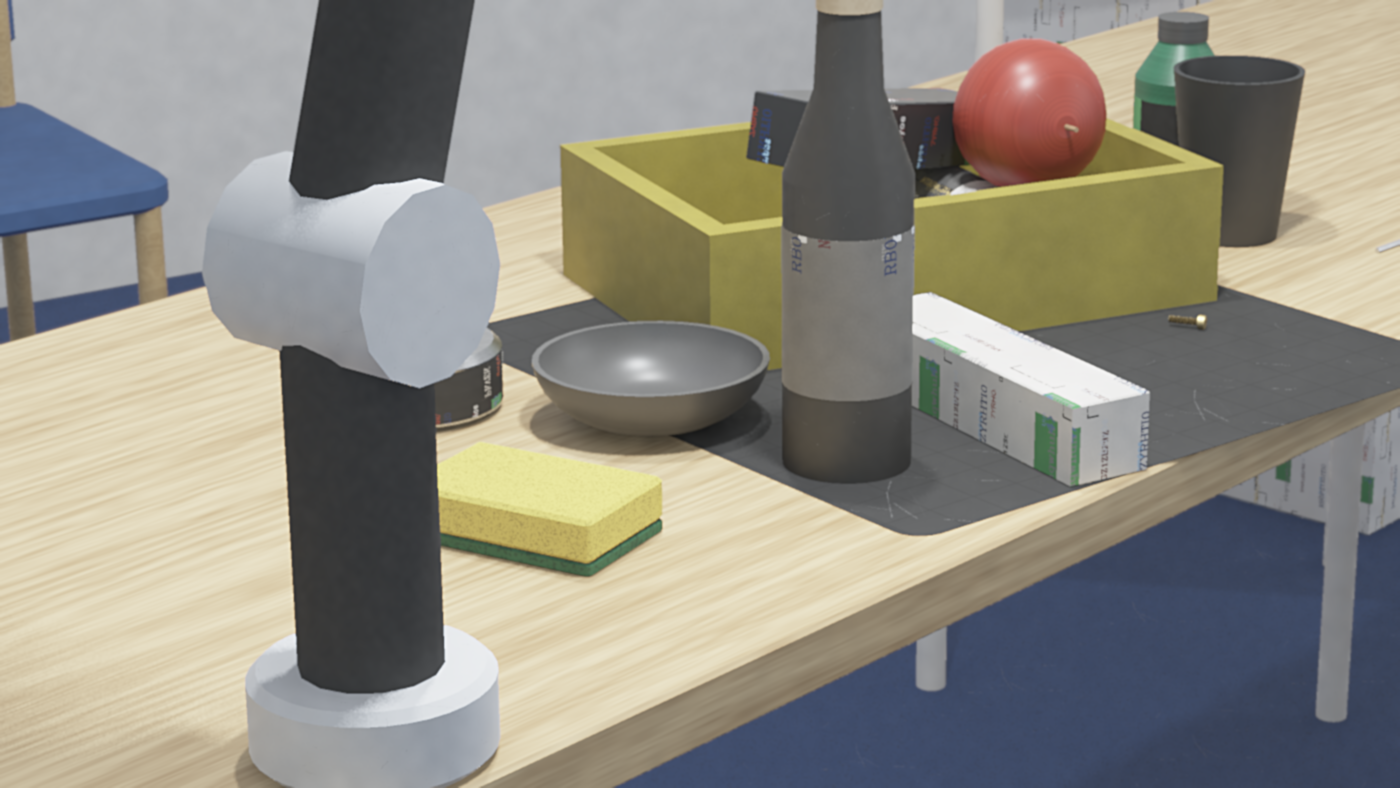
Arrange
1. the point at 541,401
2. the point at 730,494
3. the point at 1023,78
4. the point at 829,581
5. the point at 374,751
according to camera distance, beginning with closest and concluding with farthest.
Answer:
the point at 374,751
the point at 829,581
the point at 730,494
the point at 541,401
the point at 1023,78

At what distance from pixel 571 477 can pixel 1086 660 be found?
68.88 inches

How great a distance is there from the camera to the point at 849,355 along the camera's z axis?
1378 mm

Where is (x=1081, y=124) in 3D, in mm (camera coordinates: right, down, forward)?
(203, -144, 1634)

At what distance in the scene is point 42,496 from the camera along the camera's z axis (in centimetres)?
139.4

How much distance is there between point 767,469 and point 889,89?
1.163 feet

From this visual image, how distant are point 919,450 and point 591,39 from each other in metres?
3.18

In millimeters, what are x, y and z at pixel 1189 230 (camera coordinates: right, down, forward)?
(261, -87, 1635)

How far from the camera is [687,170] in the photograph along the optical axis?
1710 mm

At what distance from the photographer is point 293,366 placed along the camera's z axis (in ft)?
3.52

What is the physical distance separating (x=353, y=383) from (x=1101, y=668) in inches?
79.45

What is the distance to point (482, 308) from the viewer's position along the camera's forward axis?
3.547 feet

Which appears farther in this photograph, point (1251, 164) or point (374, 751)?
point (1251, 164)

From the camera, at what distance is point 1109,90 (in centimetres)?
211.5

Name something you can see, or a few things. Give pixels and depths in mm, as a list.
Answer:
- bolt (1190, 321): 1607 mm
- sponge (545, 508): 1303 mm

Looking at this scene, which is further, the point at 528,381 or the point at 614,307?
the point at 614,307

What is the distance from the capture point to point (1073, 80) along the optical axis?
1632 mm

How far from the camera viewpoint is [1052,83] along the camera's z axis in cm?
162.7
